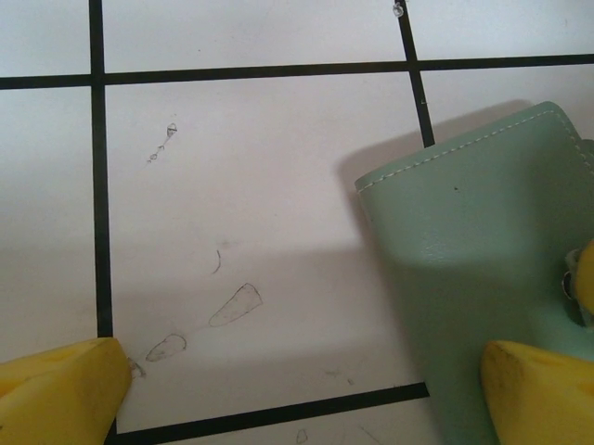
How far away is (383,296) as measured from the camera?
106 millimetres

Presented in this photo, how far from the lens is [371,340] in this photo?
4.06 inches

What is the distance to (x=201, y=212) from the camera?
0.343 feet

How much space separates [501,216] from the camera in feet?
0.33

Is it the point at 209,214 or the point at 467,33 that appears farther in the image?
the point at 467,33

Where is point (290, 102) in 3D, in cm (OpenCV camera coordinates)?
(-0.1, -3.8, 11.4)

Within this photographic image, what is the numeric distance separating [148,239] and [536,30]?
0.15m

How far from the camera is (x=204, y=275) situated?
10.1cm

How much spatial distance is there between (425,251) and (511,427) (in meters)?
0.04

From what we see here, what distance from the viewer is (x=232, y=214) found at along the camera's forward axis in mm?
105

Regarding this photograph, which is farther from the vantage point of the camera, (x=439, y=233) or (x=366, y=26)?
(x=366, y=26)

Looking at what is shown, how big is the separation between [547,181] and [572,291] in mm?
31

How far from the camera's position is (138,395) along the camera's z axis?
9.4cm

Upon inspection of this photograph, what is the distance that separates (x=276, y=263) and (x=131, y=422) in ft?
0.18

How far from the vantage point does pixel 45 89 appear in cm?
10.6

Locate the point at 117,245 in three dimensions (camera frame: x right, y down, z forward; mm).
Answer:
(-49, 6, 100)

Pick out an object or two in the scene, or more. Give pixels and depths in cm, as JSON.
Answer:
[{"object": "card holder", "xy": [483, 269], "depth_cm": 9.7}]

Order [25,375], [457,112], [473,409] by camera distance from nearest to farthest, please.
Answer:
[25,375] → [473,409] → [457,112]
